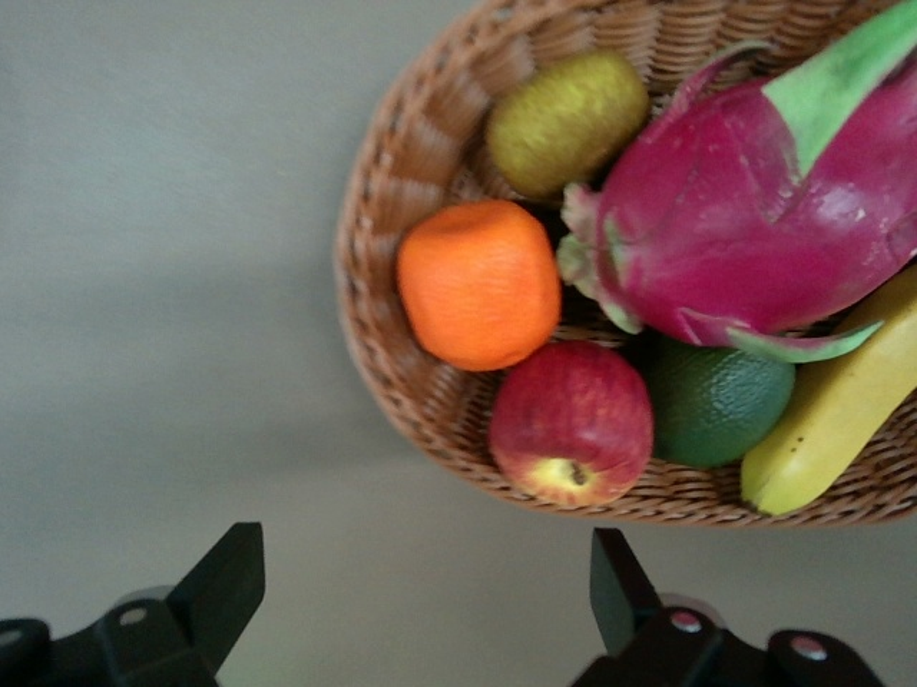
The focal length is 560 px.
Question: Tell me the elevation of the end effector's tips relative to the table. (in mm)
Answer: 167 mm

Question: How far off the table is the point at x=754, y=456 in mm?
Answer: 62 mm

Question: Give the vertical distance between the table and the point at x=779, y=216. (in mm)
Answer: 111 mm

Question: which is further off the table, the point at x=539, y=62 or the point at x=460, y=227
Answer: the point at x=460, y=227

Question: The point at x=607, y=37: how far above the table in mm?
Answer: 48 mm

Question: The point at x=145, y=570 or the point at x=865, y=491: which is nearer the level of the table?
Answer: the point at x=145, y=570

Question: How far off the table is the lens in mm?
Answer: 303 mm

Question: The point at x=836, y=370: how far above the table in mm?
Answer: 58 mm

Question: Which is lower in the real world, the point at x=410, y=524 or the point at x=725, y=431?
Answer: the point at x=410, y=524

